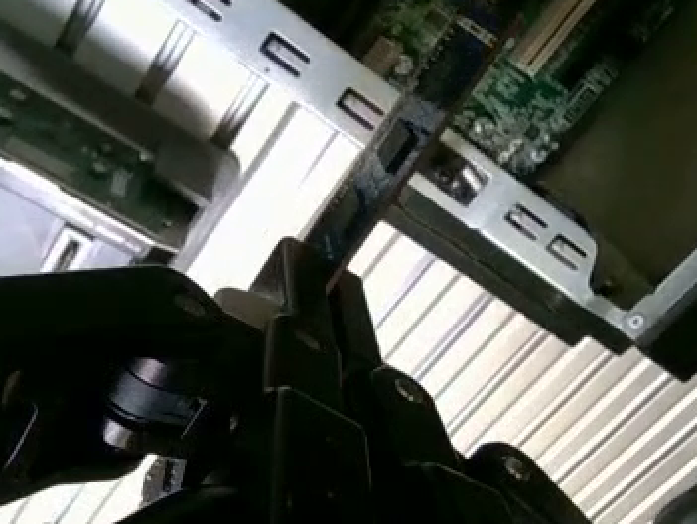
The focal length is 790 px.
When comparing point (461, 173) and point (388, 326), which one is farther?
point (388, 326)

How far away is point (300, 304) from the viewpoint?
0.440 ft

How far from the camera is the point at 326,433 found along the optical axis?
93mm

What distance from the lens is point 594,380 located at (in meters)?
0.443

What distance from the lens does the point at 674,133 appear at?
1.016 feet

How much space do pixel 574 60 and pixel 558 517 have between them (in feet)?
0.915

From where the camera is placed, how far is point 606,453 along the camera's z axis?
0.467m

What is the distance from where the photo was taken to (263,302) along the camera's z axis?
133 mm

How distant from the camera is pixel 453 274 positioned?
404 millimetres

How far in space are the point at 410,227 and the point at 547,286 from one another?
4.4 centimetres

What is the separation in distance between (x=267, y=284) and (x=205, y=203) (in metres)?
0.194

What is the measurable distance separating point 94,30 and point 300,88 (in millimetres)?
190

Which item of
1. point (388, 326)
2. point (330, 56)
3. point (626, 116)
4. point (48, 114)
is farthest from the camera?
point (388, 326)

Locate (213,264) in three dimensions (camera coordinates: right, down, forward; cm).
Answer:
(-6.8, 0.2, 39.0)

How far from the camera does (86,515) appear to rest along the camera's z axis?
1.492 feet

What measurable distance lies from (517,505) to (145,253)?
0.220 meters

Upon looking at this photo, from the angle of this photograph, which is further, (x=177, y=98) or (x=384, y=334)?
(x=384, y=334)

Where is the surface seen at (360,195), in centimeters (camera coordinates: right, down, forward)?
(0.2, -1.3, 16.0)

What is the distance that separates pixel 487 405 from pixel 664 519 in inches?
5.93

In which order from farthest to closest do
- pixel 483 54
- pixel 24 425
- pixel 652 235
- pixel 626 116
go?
1. pixel 626 116
2. pixel 652 235
3. pixel 483 54
4. pixel 24 425

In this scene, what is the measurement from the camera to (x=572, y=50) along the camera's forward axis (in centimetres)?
35.0

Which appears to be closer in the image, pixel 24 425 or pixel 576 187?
pixel 24 425

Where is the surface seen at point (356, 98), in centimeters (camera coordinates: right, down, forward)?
(0.1, -3.9, 19.1)
